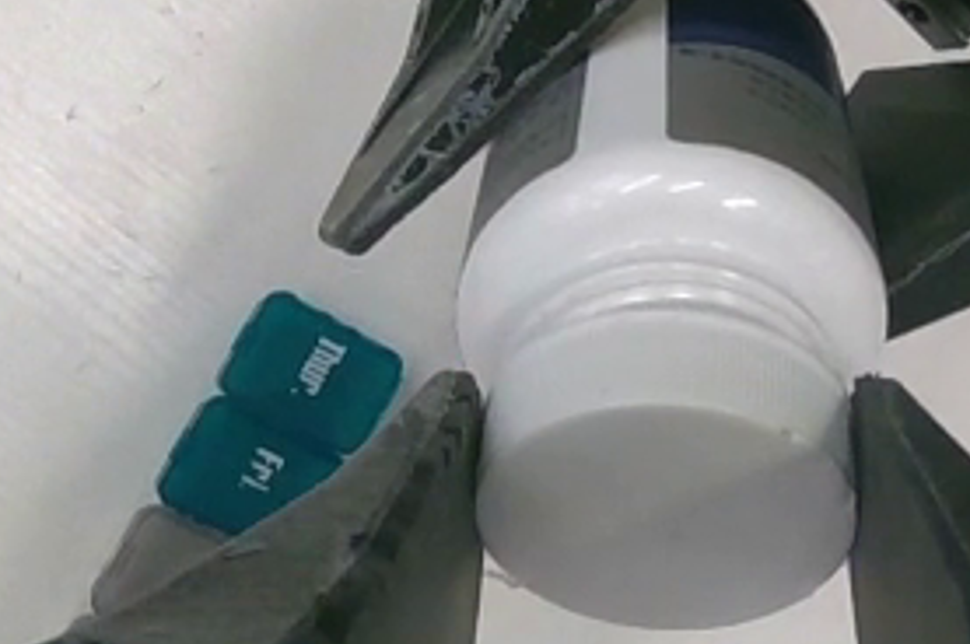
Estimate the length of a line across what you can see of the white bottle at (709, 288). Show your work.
True size ≈ 4.7 cm
Edge pixels: (460, 288), (884, 288)
Apparent size = 884 - 460 = 424 px
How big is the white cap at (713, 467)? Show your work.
True size ≈ 3.5 cm
Edge pixels: (485, 467), (849, 467)
Apparent size = 849 - 485 = 364 px
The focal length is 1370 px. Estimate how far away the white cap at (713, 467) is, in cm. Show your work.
Depth = focal length * true size / apparent size = 1370 * 3.5 / 364 = 13.2 cm
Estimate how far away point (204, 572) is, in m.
0.09
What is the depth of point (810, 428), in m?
0.13
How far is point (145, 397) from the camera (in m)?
0.34
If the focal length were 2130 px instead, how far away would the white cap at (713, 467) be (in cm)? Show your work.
Depth = focal length * true size / apparent size = 2130 * 3.5 / 364 = 20.5 cm
